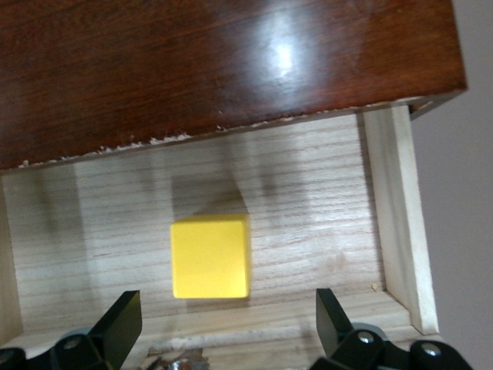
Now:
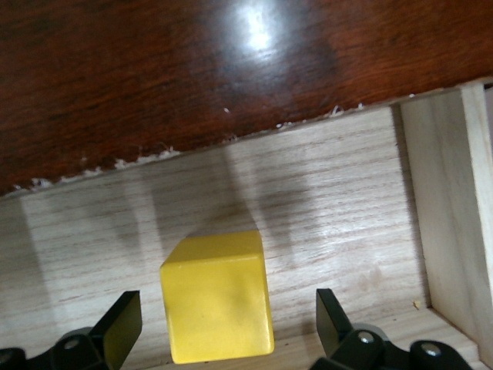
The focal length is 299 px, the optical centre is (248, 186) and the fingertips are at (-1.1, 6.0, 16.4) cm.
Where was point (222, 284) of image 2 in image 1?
[214, 240]
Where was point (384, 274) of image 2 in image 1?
[347, 258]
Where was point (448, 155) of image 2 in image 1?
[389, 162]
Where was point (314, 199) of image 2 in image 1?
[294, 193]
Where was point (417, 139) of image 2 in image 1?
[374, 151]
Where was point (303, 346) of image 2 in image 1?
[277, 310]
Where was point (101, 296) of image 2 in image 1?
[124, 255]
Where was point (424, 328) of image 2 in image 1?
[373, 302]
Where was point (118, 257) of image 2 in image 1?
[140, 226]
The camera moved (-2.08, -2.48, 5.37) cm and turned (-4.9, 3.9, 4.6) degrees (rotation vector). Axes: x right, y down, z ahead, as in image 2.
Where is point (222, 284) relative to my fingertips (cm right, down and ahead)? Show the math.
In image 1: (214, 240)
Lens distortion: small
With the camera's turn undone = (214, 240) rotated by (4.9, -3.9, -4.6) degrees = (197, 218)
Parallax in y = 218 - 284 = -66 px
Pixels from centre = 218 - 186 = 32 px
Depth = (focal length · move down - pixels from centre · move ahead) / parallax = (299 · (-2.48) - 32 · 5.37) / (-66) = (-741.52 - 171.84) / (-66) = -913.36 / (-66) = 13.8 cm
Right of the camera = (x - centre x) · depth / focal length = (222 - 248) · 13.8 / 299 = -1.2 cm
Down from the camera = (y - centre y) · depth / focal length = (284 - 186) · 13.8 / 299 = 4.5 cm
Offset = (right, down, depth) - fingertips = (-1.2, 4.5, 13.8) - (-1.1, 6.0, 16.4) = (-0.1, -1.5, -2.6) cm
Would closing now pinch that exact spot? maybe
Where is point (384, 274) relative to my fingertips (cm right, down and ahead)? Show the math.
In image 1: (347, 258)
Lens distortion: small
With the camera's turn undone = (347, 258) rotated by (4.9, -3.9, -4.6) degrees = (328, 223)
Parallax in x = 328 - 384 = -56 px
Pixels from centre = 328 - 248 = 80 px
Depth = (focal length · move right - pixels from centre · move ahead) / parallax = (299 · (-2.08) - 80 · 5.37) / (-56) = (-621.92 - 429.6) / (-56) = -1051.52 / (-56) = 18.8 cm
Right of the camera = (x - centre x) · depth / focal length = (384 - 248) · 18.8 / 299 = 8.6 cm
Down from the camera = (y - centre y) · depth / focal length = (274 - 186) · 18.8 / 299 = 5.5 cm
Offset = (right, down, depth) - fingertips = (8.6, 5.5, 18.8) - (-1.1, 6.0, 16.4) = (9.7, -0.5, 2.4) cm
Would closing now pinch that exact spot? no
